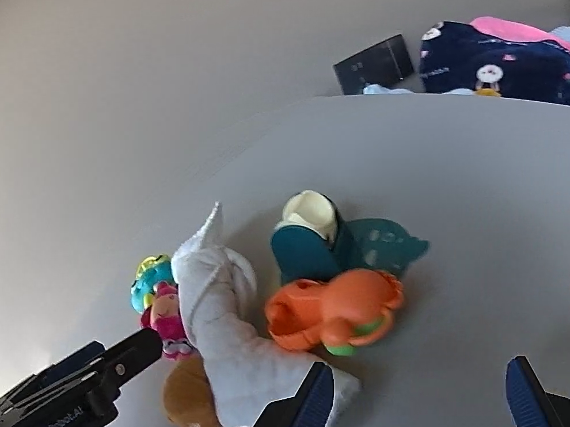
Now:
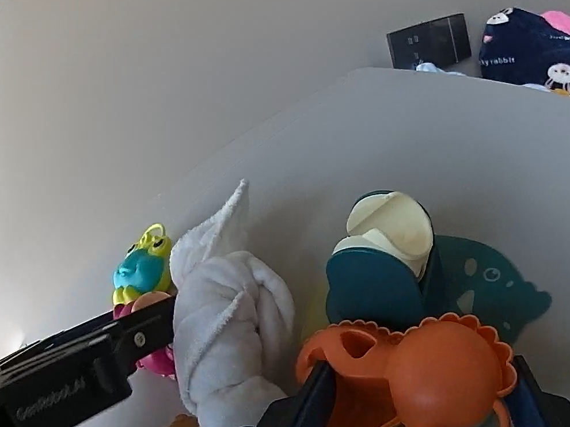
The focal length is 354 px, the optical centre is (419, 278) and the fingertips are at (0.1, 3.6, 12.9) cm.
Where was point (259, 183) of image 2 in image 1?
[230, 203]
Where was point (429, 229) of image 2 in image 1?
[332, 209]
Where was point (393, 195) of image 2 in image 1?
[306, 193]
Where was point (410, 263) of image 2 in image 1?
[318, 230]
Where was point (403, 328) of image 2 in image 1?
[329, 278]
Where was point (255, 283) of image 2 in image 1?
[229, 262]
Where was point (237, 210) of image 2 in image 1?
[215, 222]
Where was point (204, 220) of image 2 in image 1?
[192, 235]
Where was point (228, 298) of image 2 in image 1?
[212, 269]
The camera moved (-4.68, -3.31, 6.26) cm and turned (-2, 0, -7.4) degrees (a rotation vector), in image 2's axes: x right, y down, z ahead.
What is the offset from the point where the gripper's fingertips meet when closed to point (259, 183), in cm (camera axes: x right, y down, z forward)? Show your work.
Match in image 1: (230, 203)
Lens distortion: too large to triangulate
Depth by eye ≈ 25.3 cm
Right of the camera ≈ -12.7 cm
Down from the camera ≈ -7.5 cm
From the fingertips = (right, down, depth) - fingertips = (-12.7, -7.5, 25.3) - (0.1, 3.6, 12.9) = (-12.8, -11.1, 12.4) cm
If I closed now, would that point be between the fingertips? no
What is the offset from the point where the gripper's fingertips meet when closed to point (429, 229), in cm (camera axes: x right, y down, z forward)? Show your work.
Match in image 1: (332, 209)
Lens distortion: small
With the camera's turn undone = (332, 209) rotated by (2, 0, 7.4) degrees = (342, 185)
Disparity in x = 342 - 429 = -87 px
Pixels from centre = 342 - 419 = -77 px
Depth = (focal length * move right - pixels from centre * move ahead) / disparity = (354 * (-4.68) - (-77) * 6.26) / (-87) = (-1656.72 - (-482.02)) / (-87) = -1174.7 / (-87) = 13.5 cm
Right of the camera = (x - centre x) * depth / focal length = (429 - 419) * 13.5 / 354 = 0.4 cm
Down from the camera = (y - centre y) * depth / focal length = (229 - 278) * 13.5 / 354 = -1.9 cm
From the fingertips = (right, down, depth) - fingertips = (0.4, -1.9, 13.5) - (0.1, 3.6, 12.9) = (0.3, -5.5, 0.6) cm
If I closed now, would that point be between the fingertips? no
